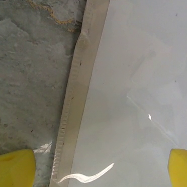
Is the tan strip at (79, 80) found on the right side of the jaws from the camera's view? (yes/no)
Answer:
No.
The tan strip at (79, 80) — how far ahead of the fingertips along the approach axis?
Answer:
2 centimeters.
